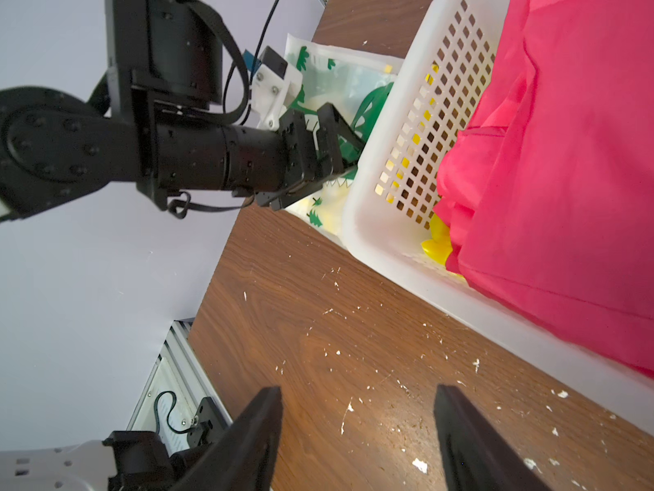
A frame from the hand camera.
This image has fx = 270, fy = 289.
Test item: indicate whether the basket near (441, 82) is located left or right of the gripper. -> right
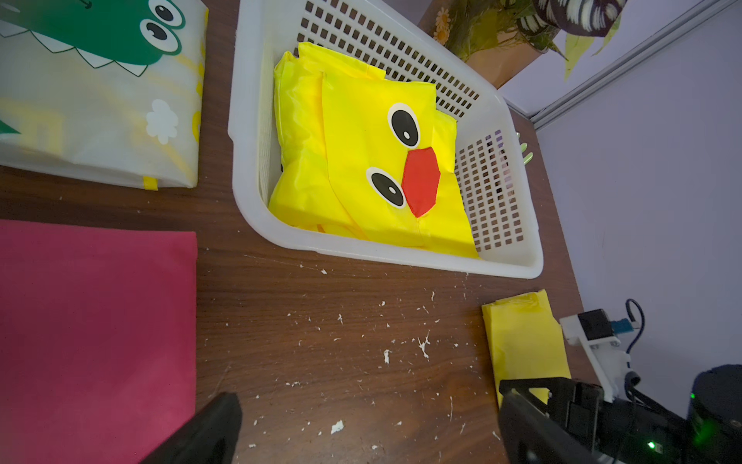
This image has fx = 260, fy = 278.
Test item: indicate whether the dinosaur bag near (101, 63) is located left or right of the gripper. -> left
